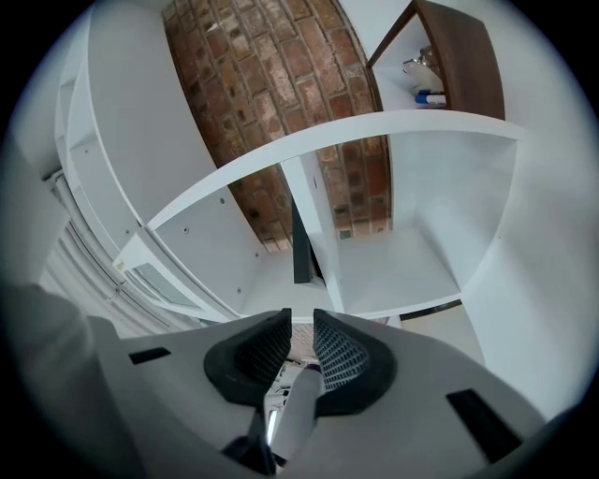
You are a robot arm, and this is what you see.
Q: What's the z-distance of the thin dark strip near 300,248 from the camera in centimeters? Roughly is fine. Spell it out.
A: Twelve centimetres
